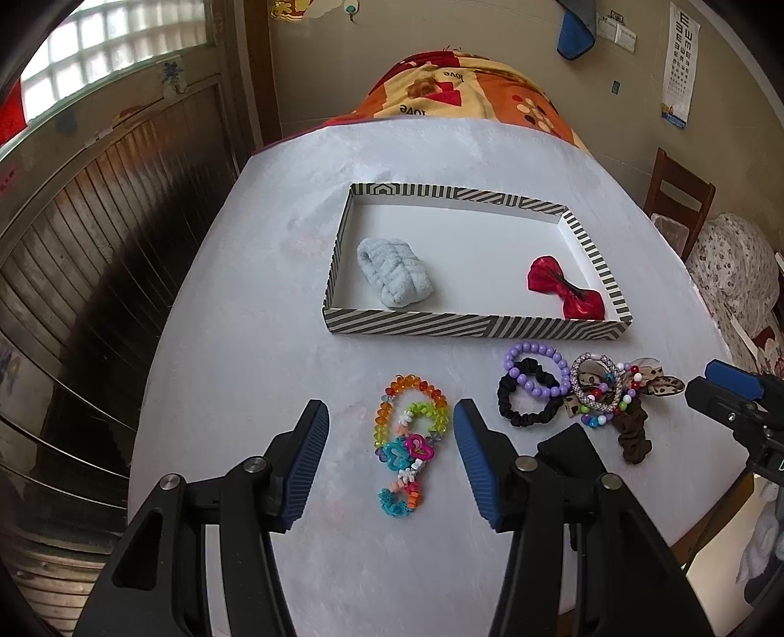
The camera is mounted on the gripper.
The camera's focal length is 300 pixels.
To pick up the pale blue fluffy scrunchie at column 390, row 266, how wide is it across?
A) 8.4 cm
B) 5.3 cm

B)

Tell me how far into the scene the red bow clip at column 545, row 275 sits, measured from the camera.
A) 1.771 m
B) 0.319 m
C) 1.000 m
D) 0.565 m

B)

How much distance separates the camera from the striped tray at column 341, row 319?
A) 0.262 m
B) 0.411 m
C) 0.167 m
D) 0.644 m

A)

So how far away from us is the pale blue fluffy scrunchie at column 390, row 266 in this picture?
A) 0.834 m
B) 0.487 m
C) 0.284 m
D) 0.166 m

C)

